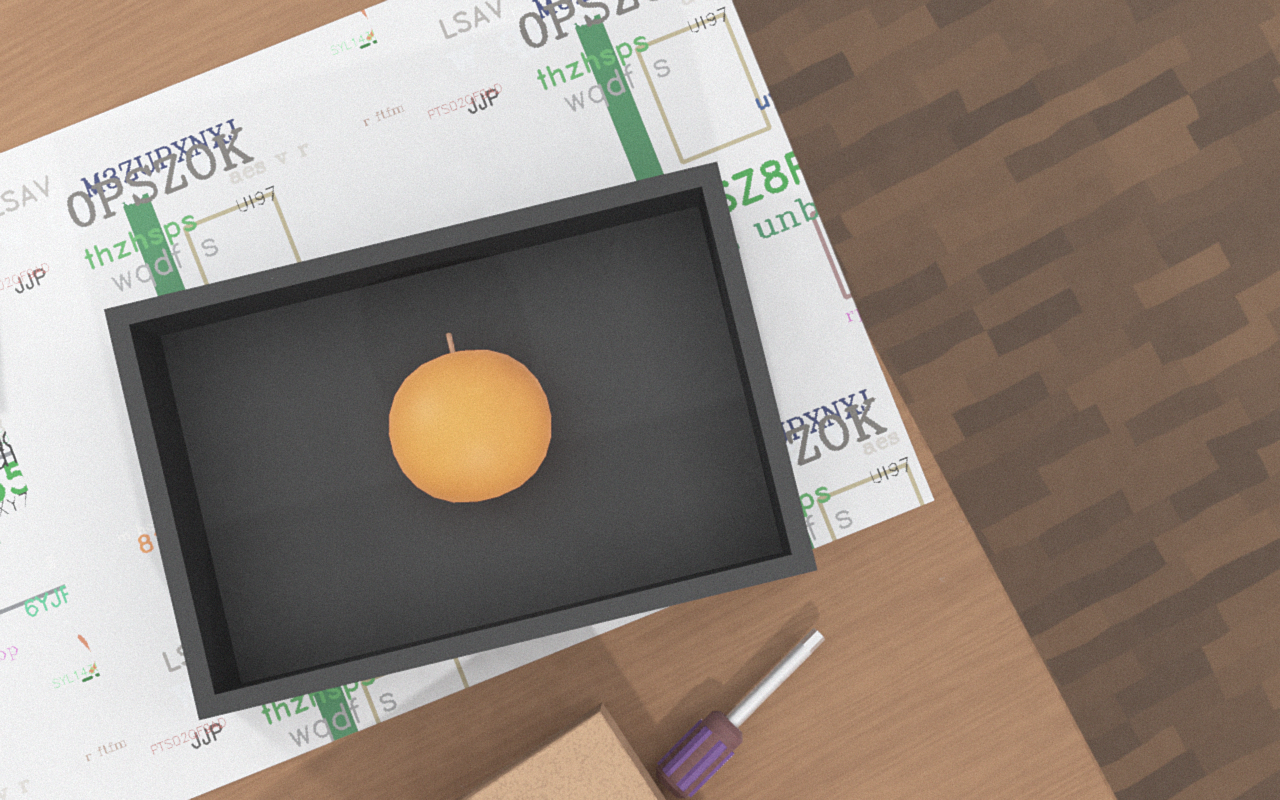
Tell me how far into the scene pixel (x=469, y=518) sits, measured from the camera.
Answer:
1161 millimetres
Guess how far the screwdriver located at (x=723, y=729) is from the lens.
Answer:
1138 millimetres
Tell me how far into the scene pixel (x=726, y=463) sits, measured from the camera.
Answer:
1162 millimetres
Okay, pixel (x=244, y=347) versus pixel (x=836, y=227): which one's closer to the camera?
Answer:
pixel (x=244, y=347)
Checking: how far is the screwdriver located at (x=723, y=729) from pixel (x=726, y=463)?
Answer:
133 millimetres
